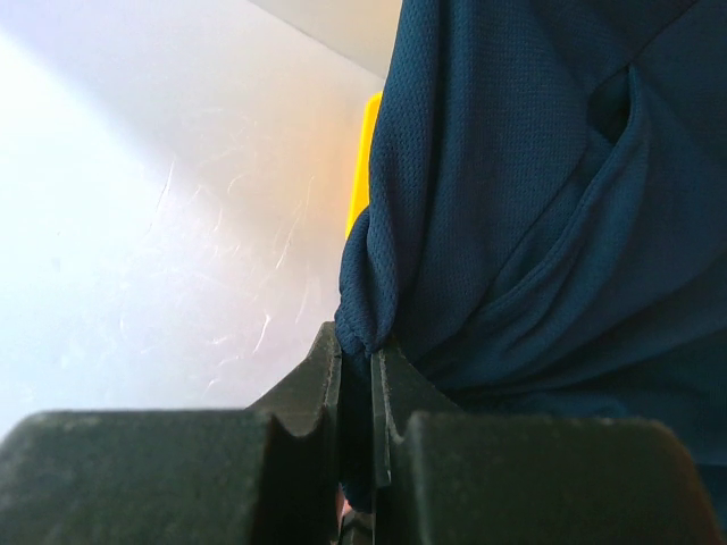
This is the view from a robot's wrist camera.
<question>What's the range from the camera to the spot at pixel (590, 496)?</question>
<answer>~3 cm</answer>
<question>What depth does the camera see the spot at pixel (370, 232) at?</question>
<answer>~13 cm</answer>
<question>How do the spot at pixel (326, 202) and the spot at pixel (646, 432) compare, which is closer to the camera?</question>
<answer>the spot at pixel (646, 432)</answer>
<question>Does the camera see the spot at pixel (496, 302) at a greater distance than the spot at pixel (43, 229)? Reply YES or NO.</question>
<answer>NO</answer>
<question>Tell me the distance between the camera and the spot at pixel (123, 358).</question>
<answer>~57 cm</answer>
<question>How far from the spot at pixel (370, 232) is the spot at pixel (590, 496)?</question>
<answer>~10 cm</answer>
